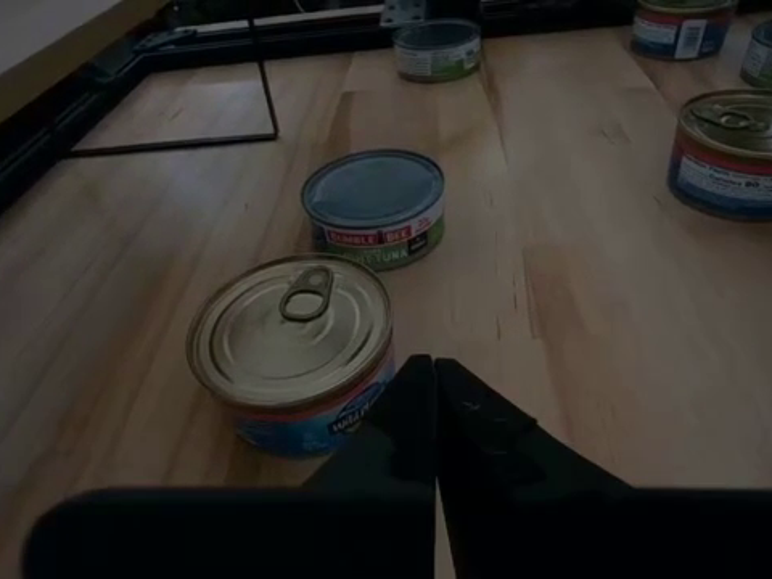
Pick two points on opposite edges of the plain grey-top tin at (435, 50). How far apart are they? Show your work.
Real size ≈ 8.1 cm
Edge pixels: (394, 50), (480, 50)
Size in the image = 480 - 394 = 86 px
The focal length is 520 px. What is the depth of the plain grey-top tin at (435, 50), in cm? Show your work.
Depth = focal length × real size / size in the image = 520 × 8.1 / 86 = 49.0 cm
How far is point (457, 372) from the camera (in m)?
0.099
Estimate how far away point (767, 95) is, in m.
0.317
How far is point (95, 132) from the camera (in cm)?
50.1
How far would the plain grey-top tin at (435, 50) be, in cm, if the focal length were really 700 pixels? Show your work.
Depth = focal length × real size / size in the image = 700 × 8.1 / 86 = 65.9 cm
